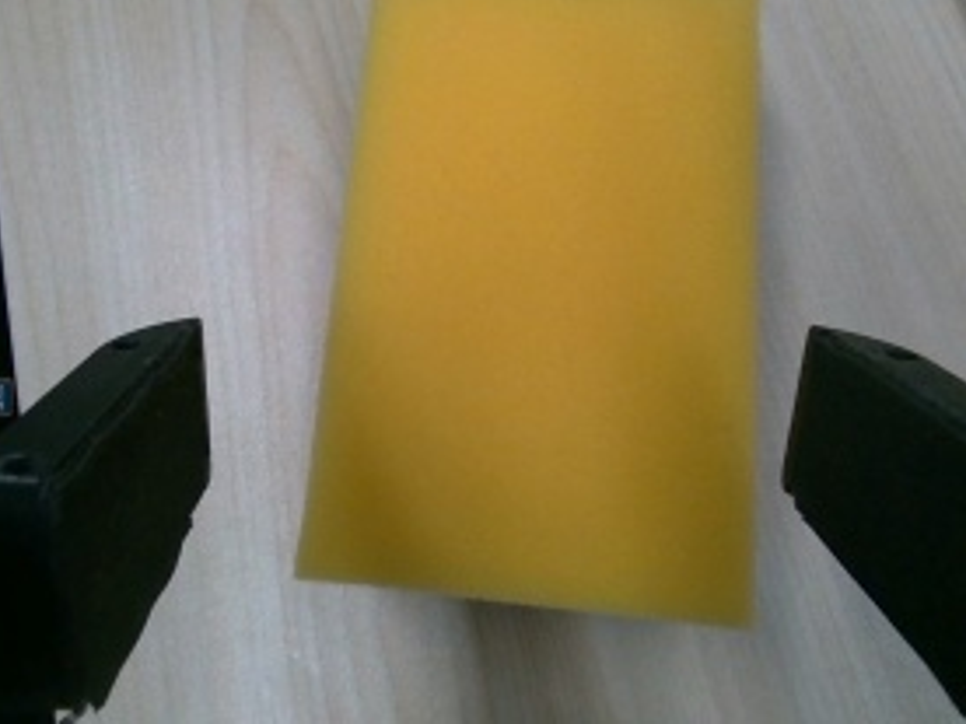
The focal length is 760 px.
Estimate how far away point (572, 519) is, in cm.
11.6
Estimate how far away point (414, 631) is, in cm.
14.7
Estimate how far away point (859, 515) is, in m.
0.082
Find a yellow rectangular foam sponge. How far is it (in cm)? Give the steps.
Pixel: (533, 452)
Opposite edges: (337, 287), (754, 298)
Size in pixels = sqrt((754 - 337)^2 + (298 - 287)^2) = 417 px
Physical size: about 6.8 cm
Distance from the camera = focal length * physical size / size in pixels = 760 * 6.8 / 417 = 12.4 cm
